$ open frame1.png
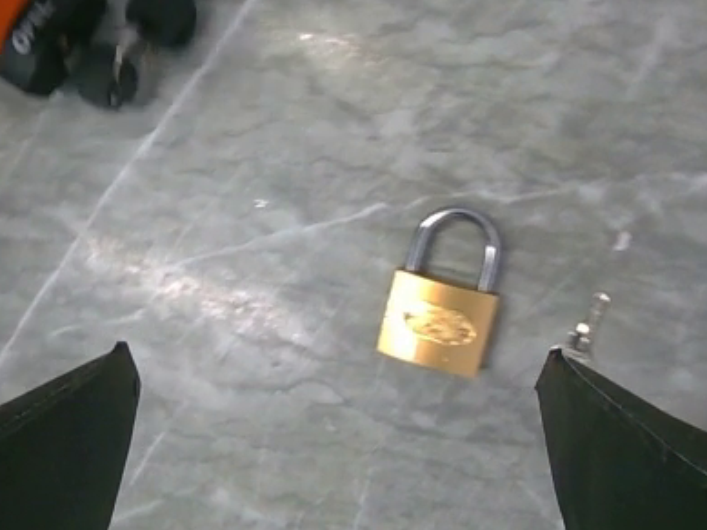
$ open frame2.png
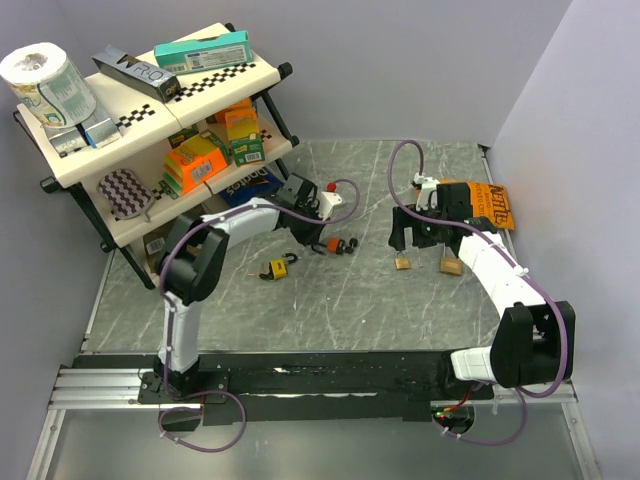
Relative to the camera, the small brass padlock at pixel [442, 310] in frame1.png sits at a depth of 24.8 centimeters.
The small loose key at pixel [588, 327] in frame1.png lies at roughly 24.9 centimeters from the camera.
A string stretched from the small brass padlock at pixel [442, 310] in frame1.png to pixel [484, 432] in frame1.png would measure 5.1 centimeters.
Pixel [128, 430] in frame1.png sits 14.4 centimeters from the camera.
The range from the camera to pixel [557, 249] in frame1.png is 24.8 centimeters.
